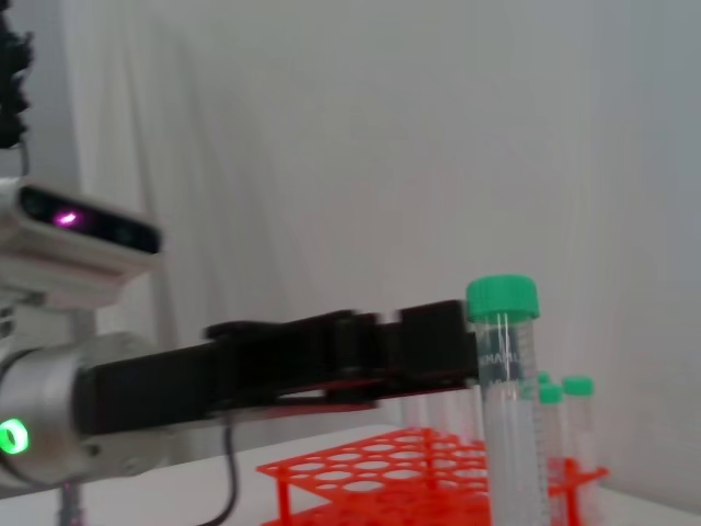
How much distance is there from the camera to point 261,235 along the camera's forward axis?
108.0 cm

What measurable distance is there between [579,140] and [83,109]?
0.945 metres

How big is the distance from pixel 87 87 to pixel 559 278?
3.156 ft

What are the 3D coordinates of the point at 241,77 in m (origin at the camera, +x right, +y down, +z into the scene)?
(-0.195, -0.314, 1.115)

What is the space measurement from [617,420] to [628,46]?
0.320 metres

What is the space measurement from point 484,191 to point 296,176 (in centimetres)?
38.0

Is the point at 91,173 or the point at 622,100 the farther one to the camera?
the point at 91,173

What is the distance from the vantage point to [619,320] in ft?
1.889

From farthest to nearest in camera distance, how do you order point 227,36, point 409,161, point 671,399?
point 227,36, point 409,161, point 671,399

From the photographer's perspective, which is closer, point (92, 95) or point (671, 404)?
point (671, 404)

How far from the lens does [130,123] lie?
122.9 centimetres

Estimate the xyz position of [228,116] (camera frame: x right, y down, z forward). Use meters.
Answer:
(-0.225, -0.257, 1.154)

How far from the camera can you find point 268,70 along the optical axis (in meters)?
1.056

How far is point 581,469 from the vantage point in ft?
1.648

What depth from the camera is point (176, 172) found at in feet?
4.180

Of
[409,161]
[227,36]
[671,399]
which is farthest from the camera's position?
[227,36]

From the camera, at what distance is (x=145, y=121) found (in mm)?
1224

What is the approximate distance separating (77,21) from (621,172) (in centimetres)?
104.7

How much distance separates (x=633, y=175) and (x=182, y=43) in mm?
918

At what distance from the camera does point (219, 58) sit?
3.814 feet

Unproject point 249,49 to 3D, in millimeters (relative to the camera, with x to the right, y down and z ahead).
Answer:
(-179, -353, 1096)

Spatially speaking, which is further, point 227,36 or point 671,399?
point 227,36

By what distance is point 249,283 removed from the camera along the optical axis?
1.110 m
